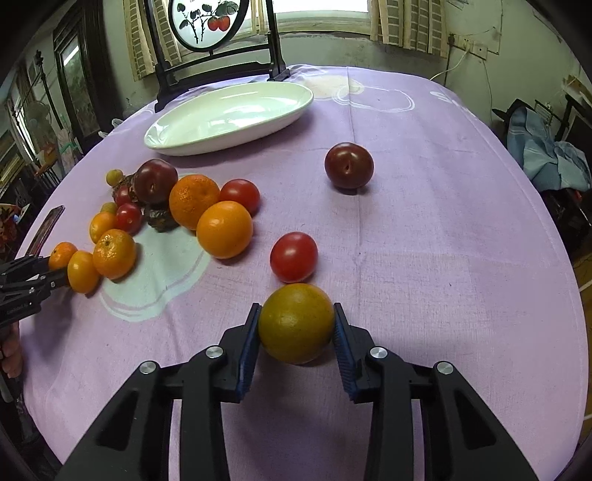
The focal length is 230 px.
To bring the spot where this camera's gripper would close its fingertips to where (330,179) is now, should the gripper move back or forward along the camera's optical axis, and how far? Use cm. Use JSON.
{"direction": "forward", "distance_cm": 5.3}

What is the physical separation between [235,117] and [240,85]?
0.388 ft

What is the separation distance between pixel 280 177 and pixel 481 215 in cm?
19.5

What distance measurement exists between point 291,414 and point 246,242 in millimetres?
108

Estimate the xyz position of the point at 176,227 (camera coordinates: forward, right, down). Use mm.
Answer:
(180, -106, -22)

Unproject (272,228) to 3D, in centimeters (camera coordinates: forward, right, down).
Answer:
(16.8, -1.8, -1.8)

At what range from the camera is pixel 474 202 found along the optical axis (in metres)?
0.167

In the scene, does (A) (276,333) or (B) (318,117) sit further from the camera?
(B) (318,117)

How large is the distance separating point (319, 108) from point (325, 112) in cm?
2.2

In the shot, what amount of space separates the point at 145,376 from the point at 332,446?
0.093 m

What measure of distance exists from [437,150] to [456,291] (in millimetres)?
187

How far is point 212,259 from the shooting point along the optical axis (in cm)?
15.7

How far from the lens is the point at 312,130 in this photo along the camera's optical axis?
10.22 inches

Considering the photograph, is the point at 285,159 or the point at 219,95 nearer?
the point at 285,159

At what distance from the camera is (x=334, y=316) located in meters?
0.103

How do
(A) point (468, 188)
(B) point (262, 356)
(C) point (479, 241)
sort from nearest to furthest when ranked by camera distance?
1. (B) point (262, 356)
2. (C) point (479, 241)
3. (A) point (468, 188)

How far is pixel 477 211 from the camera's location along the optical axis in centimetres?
16.0

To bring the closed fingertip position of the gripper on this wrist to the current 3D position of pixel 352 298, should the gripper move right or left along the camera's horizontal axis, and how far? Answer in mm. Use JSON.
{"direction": "right", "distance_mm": 32}

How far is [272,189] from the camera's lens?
0.641 feet

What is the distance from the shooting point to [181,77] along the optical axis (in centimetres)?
92.7

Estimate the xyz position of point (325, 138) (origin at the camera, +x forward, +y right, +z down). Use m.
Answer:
(0.244, 0.033, -0.135)

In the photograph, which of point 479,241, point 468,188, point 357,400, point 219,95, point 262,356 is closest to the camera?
point 357,400

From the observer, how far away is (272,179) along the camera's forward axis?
0.204 metres

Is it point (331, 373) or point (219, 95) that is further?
point (219, 95)

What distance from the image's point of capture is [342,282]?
13.7 centimetres

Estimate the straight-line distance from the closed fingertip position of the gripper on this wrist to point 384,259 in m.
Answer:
0.067

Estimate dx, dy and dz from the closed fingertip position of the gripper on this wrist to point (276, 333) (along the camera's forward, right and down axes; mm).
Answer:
(-34, -10, -1)
